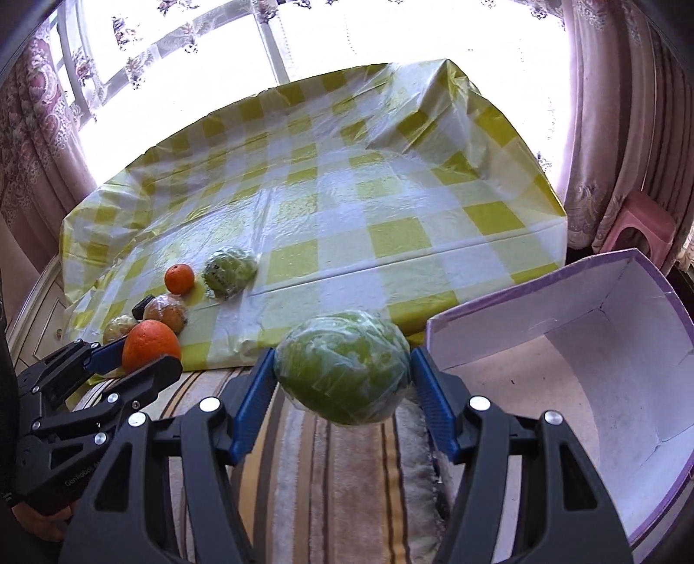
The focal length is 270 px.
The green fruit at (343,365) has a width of 6 centimetres.
